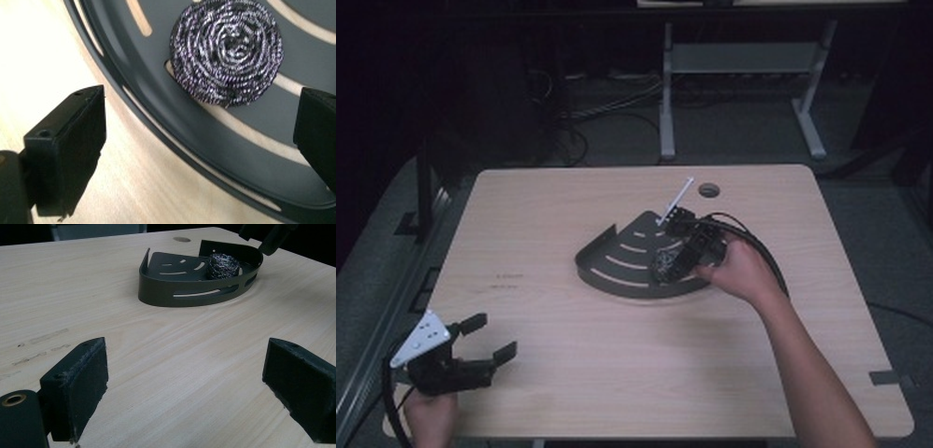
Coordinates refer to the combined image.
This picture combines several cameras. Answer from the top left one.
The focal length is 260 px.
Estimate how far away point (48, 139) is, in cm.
5.1
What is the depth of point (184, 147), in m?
0.169
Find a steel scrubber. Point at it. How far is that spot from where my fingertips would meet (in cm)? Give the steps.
Where the fingertips would meet: at (195, 96), depth: about 11.2 cm
Steel scrubber: at (227, 49), depth: about 13.2 cm
Forward = object depth - fingertip depth = 13.2 - 11.2 = 2.0 cm
Right of the fingertips: about 1.8 cm
Down from the fingertips: about -2.2 cm
Total distance = sqrt(forward^2 + right^2 + down^2) = sqrt(2.0^2 + 1.8^2 + (-2.2)^2) = 3.5 cm
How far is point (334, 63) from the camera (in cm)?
17.0
